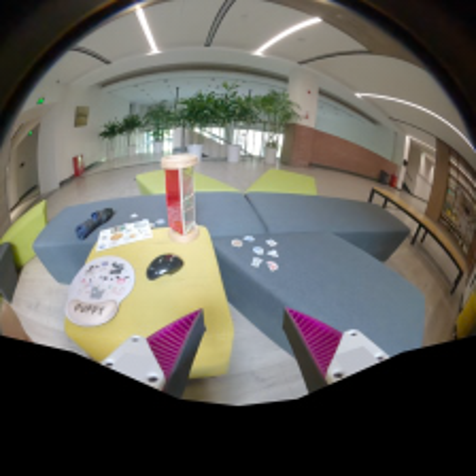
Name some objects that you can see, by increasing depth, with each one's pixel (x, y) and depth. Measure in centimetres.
1. white puppy mouse pad: [96, 294], 33.9 cm
2. red display stand: [179, 168], 43.7 cm
3. black computer mouse: [164, 264], 44.0 cm
4. blue-gray ottoman: [326, 277], 53.2 cm
5. small sticker: [256, 262], 57.8 cm
6. blue-gray ottoman: [366, 226], 91.9 cm
7. yellow-green ottoman: [149, 183], 120.3 cm
8. yellow-green ottoman: [279, 181], 144.4 cm
9. green potted plant: [275, 109], 358.6 cm
10. green potted plant: [130, 124], 449.4 cm
11. green potted plant: [160, 117], 464.8 cm

